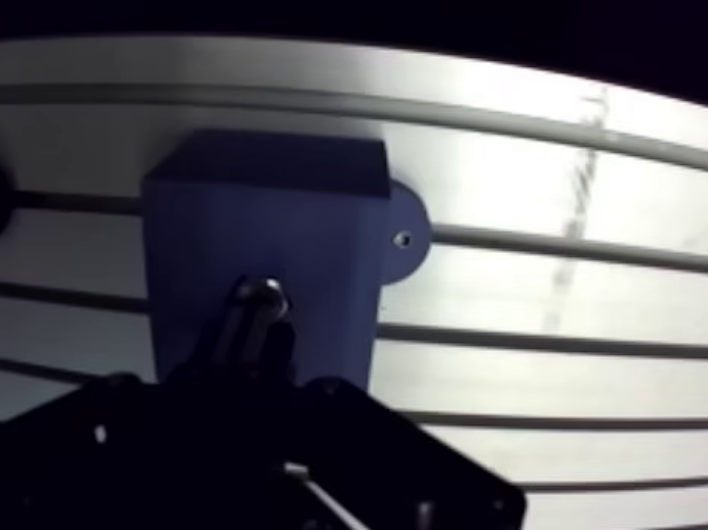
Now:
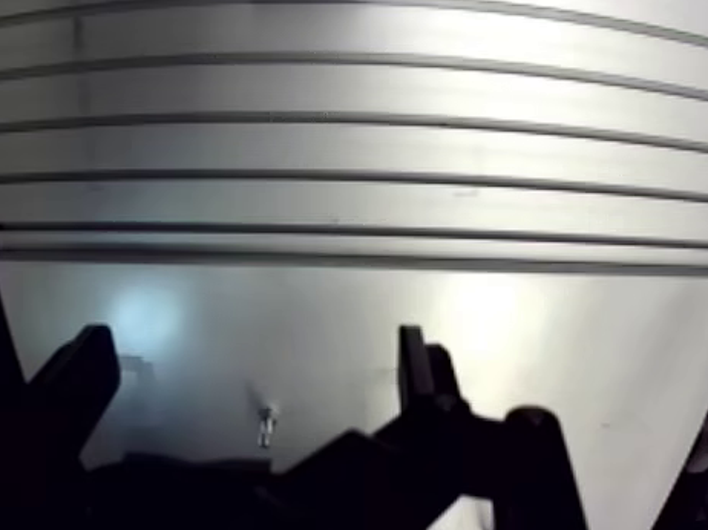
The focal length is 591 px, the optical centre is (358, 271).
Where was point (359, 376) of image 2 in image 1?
out of view
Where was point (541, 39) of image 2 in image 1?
[612, 385]
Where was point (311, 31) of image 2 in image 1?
hidden
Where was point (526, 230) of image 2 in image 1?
out of view
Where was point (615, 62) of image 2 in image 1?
out of view
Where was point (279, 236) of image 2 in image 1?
out of view
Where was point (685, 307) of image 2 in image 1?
out of view
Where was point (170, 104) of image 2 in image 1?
hidden
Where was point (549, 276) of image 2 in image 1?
out of view
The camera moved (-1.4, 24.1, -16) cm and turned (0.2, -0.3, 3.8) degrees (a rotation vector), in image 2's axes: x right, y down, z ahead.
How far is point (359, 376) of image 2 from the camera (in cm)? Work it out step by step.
Match in image 1: out of view, so can't triangulate
Depth ≈ 57.1 cm
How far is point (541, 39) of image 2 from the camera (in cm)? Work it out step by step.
Match in image 1: (612, 385)
Lens distortion: too large to triangulate
Depth ≈ 43.8 cm
